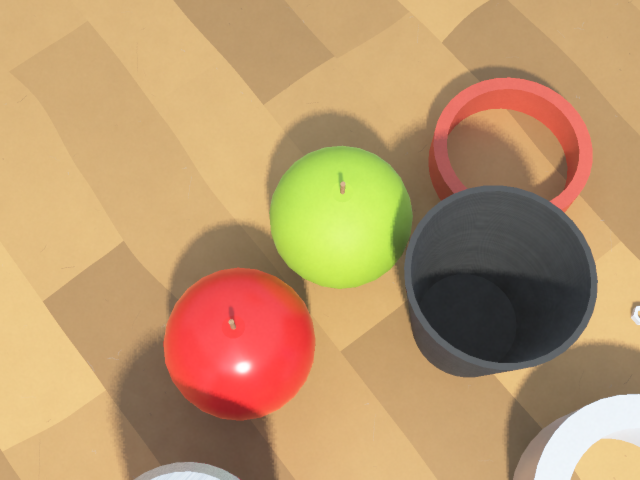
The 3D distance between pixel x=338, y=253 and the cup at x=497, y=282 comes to 0.105 meters.
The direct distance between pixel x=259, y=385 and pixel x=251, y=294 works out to 0.043 meters.
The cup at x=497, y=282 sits 0.458 meters from the camera.
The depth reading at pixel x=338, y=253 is 0.408 meters.
